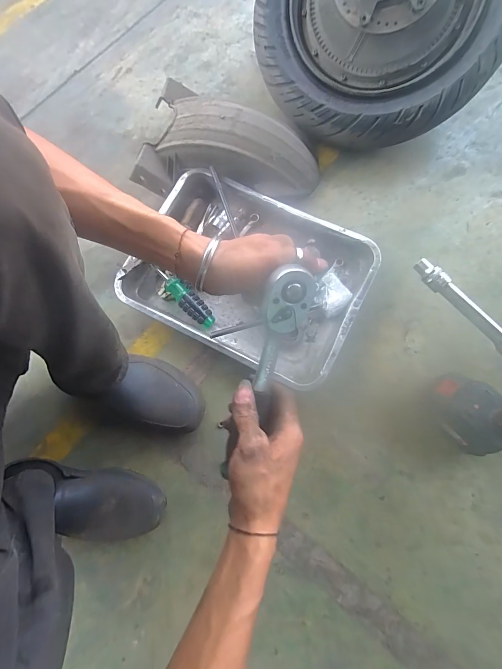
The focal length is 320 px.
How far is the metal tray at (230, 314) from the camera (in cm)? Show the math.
Opposite edges: (128, 257), (336, 358)
Actual span ≈ 41.1 cm
Span in the image = √((336 − 128)² + (358 − 257)²) = 231 px
Depth = focal length × actual span / span in the image = 320 × 41.1 / 231 = 56.9 cm
